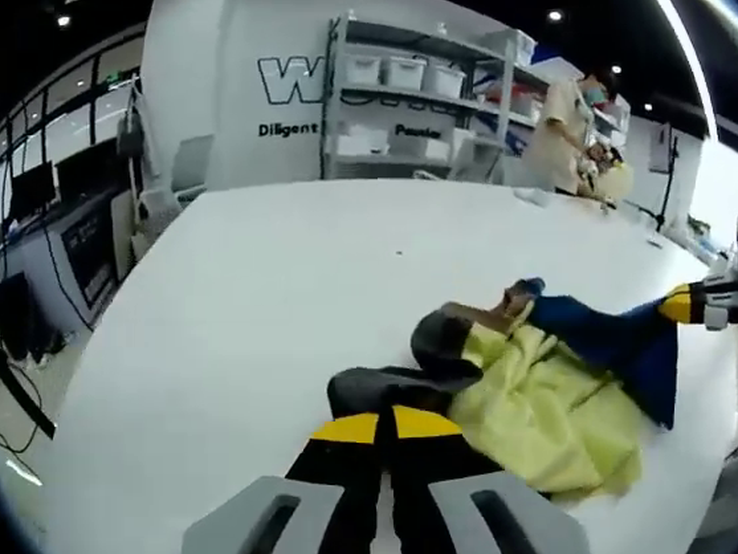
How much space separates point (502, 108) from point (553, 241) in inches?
83.54

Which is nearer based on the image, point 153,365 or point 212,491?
point 212,491

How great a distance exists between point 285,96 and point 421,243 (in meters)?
2.300

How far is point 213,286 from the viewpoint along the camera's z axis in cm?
34.9

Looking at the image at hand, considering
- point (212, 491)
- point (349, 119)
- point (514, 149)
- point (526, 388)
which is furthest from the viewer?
point (514, 149)

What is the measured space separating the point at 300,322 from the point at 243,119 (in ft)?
7.952

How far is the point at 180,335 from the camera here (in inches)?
10.34

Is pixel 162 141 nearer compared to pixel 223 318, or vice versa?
pixel 223 318

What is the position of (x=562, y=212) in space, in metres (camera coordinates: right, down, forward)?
(0.735, -0.252, 0.870)

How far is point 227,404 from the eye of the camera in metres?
0.201

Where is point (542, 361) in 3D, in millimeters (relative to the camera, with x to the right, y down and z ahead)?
(181, 88, 244)

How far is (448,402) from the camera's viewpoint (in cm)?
16.5

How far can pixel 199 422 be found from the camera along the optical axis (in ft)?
0.591

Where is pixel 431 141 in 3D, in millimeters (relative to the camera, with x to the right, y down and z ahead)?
(513, -1152, 2142)

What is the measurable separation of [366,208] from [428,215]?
149mm

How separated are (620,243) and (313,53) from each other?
2604mm

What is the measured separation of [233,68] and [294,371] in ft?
8.600

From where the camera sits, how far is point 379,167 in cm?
237.3

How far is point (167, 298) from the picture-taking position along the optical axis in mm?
318

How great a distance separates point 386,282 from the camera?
378 mm

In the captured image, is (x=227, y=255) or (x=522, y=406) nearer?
(x=522, y=406)

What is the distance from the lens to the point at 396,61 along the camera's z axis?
1610 mm

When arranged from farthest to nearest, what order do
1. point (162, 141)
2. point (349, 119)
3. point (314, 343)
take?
1. point (349, 119)
2. point (162, 141)
3. point (314, 343)
